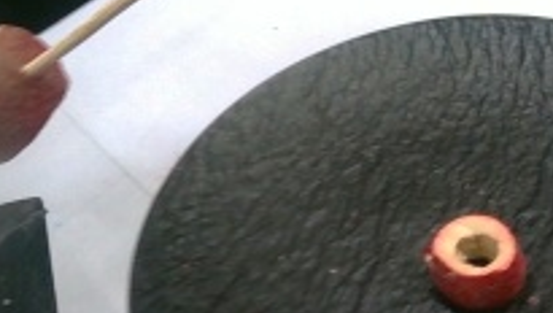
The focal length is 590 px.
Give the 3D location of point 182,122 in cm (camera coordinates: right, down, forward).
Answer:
(-5.2, -1.8, 32.7)

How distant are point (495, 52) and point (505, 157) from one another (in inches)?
2.19

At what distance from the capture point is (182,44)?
0.395m

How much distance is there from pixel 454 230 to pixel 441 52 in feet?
0.344

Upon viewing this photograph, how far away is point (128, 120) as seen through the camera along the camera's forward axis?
0.348 metres

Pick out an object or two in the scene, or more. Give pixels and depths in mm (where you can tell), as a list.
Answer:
- round plate (362, 130): 248 mm
- thin skewer (114, 4)

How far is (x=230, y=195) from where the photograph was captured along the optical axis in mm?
243

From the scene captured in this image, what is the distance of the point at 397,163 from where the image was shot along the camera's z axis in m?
0.230

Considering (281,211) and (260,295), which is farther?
(281,211)

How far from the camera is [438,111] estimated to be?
0.239 metres

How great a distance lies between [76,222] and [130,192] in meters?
0.030

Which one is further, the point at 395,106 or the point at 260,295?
the point at 395,106

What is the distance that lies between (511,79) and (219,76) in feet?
0.561

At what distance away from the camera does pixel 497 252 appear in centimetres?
17.2

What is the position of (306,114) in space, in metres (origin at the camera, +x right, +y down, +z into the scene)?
(0.013, -0.018, 0.263)

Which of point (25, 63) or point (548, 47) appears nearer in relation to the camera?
point (25, 63)

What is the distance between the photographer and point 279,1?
393mm

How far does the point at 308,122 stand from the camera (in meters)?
0.260
